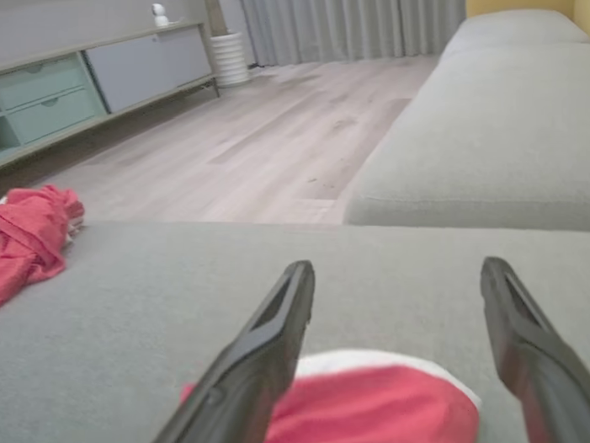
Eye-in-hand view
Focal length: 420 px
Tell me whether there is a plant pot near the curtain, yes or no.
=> Yes, a white ribbed pot stands near the curtain.
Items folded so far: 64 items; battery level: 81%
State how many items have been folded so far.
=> 64 items
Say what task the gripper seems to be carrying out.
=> It seems to be picking up red and white cloth items from a grey cushioned surface.
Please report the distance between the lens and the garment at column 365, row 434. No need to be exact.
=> ~0.2 m
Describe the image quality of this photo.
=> The photo is evenly lit but a little soft and washed out.
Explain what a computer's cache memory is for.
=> Cache memory keeps frequently used data close to the processor so it can be reached quickly.
